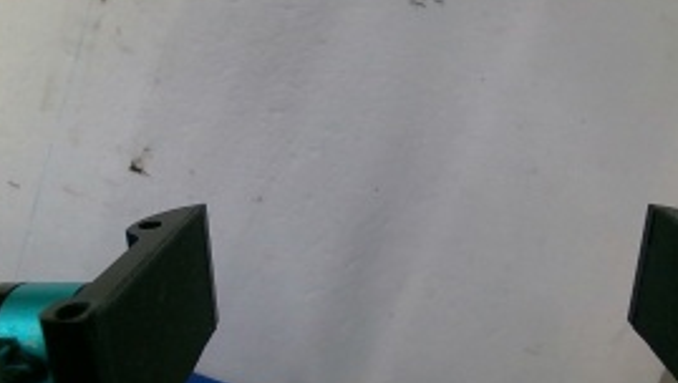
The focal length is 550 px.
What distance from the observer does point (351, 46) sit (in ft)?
0.795

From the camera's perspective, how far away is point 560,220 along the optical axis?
237 millimetres

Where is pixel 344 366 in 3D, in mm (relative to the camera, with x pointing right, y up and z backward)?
(3, -80, -247)

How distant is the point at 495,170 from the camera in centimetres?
23.9

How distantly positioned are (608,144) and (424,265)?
0.097 m

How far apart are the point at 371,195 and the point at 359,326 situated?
0.060 meters

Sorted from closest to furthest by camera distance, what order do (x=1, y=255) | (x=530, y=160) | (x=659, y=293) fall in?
1. (x=659, y=293)
2. (x=530, y=160)
3. (x=1, y=255)

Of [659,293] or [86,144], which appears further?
[86,144]

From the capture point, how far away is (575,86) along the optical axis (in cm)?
23.5

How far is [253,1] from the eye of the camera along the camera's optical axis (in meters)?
0.245

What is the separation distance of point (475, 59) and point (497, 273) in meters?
0.095

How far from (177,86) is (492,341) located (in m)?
0.181

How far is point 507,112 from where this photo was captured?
23.8cm

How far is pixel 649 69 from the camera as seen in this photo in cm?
23.2

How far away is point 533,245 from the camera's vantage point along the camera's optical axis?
23.8 centimetres

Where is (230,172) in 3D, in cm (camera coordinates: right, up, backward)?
(-4.8, 0.8, -24.9)

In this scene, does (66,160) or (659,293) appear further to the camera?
(66,160)

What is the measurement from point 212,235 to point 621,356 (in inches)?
7.62

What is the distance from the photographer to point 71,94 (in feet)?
0.832

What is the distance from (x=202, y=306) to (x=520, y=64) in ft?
0.610

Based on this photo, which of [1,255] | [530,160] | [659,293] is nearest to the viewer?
[659,293]

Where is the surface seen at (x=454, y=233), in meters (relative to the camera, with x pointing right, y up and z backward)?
(0.052, -0.019, -0.241)

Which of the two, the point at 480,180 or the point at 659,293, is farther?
the point at 480,180
